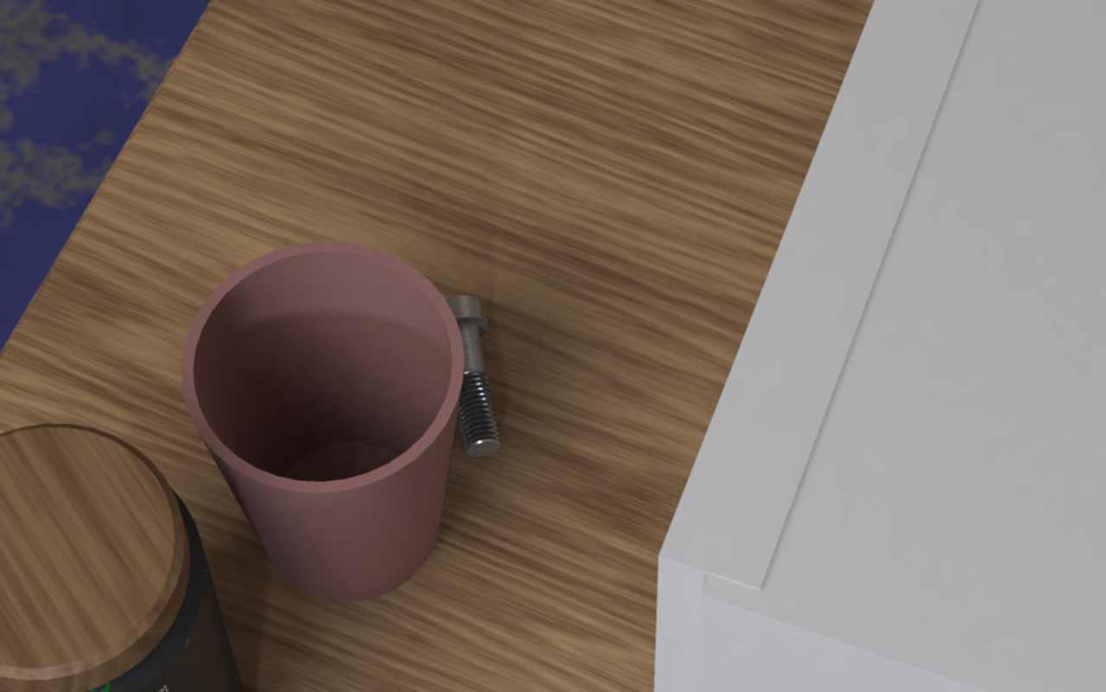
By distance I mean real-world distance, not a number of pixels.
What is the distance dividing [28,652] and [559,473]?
200 millimetres

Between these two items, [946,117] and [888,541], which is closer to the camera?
[888,541]

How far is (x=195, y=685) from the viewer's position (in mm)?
750

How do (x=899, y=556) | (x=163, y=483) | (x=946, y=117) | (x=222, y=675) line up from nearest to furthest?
1. (x=899, y=556)
2. (x=946, y=117)
3. (x=163, y=483)
4. (x=222, y=675)

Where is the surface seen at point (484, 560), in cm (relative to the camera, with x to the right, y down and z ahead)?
(-1.9, 5.8, 85.0)

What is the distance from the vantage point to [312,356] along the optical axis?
82.7 centimetres

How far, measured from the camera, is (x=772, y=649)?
45.7cm

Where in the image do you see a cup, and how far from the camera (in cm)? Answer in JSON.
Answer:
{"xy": [330, 408], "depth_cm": 84.9}

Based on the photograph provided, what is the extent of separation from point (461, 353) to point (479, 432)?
0.270ft

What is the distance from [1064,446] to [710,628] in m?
0.058

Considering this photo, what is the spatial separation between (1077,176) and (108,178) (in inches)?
18.76

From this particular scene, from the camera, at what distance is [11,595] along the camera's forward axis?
71.3 centimetres

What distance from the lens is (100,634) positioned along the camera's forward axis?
0.708 meters

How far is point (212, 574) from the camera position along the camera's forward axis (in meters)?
0.850

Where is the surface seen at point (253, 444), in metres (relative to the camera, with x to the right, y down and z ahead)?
(-0.080, 0.026, 0.833)

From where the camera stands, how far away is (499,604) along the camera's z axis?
0.844 meters

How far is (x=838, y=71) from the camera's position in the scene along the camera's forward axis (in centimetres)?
92.1
